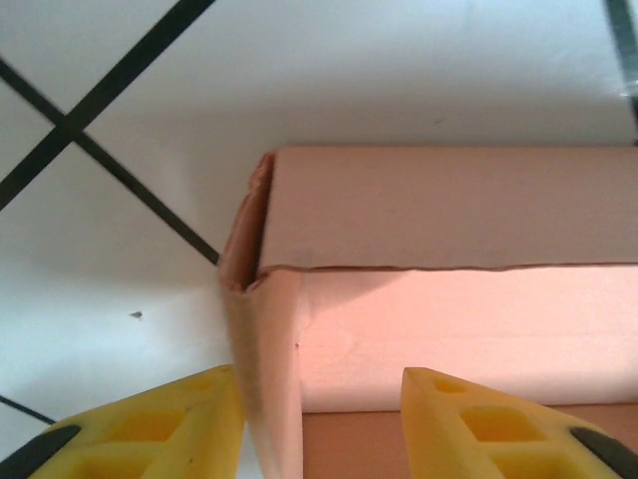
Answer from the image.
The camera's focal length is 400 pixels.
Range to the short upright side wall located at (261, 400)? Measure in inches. Approx. 2.6 in.
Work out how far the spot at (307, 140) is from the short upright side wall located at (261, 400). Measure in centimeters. Approx. 5.4 cm.
